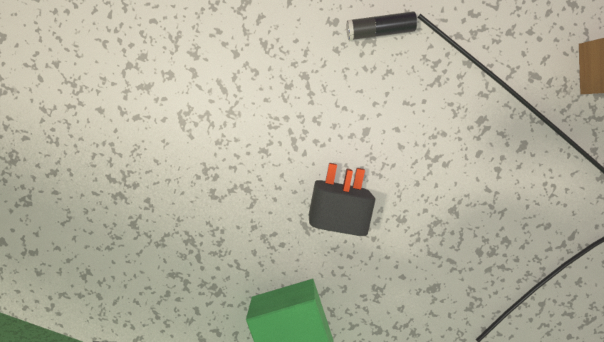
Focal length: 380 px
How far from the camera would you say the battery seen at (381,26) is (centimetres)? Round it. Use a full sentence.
The battery seen at (381,26) has a depth from the camera of 27 centimetres.
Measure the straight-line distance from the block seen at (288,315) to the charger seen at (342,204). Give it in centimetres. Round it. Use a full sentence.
Between the block seen at (288,315) and the charger seen at (342,204), the distance is 9 centimetres.
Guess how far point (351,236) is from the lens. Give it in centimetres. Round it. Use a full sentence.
Judging by eye, point (351,236) is 31 centimetres from the camera.
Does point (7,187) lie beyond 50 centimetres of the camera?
no
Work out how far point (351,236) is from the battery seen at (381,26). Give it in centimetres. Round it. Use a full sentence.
The distance of point (351,236) from the battery seen at (381,26) is about 17 centimetres.
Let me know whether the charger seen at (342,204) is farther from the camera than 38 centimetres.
no
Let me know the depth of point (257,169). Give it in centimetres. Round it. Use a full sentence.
The estimated depth of point (257,169) from the camera is 31 centimetres.
